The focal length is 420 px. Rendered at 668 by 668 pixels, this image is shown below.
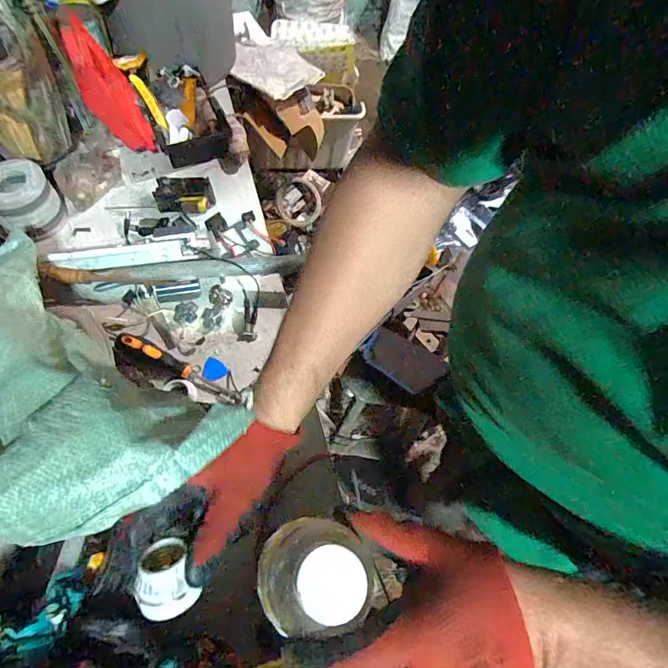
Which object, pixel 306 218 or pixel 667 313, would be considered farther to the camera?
pixel 306 218

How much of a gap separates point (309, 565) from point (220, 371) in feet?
1.201

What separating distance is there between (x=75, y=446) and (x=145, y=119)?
0.650m

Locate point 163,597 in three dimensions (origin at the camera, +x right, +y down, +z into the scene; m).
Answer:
(-0.123, 0.189, 0.295)

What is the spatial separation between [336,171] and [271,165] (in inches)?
9.96

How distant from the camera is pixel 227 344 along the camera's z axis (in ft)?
1.930

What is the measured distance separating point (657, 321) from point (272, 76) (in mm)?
1168

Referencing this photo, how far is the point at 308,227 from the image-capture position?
59.77 inches

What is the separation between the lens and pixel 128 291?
604 mm

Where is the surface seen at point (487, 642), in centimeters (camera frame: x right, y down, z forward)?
(8.4, 17.2, 24.5)

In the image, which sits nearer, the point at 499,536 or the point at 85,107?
the point at 499,536

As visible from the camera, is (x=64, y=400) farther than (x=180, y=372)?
No

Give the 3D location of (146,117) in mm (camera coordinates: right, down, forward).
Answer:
(-328, -377, 713)

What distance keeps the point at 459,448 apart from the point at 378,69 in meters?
2.068

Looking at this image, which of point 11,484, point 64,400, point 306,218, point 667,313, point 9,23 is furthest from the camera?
point 306,218

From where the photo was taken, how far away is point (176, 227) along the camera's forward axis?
0.641 metres

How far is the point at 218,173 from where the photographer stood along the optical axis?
28.57 inches

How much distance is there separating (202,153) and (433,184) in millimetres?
542

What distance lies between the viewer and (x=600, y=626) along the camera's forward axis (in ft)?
0.829

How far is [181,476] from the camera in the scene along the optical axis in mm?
279

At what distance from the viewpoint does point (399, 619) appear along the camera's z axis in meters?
0.247

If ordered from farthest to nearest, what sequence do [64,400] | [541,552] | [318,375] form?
1. [541,552]
2. [318,375]
3. [64,400]

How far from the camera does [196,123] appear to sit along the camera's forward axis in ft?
2.372
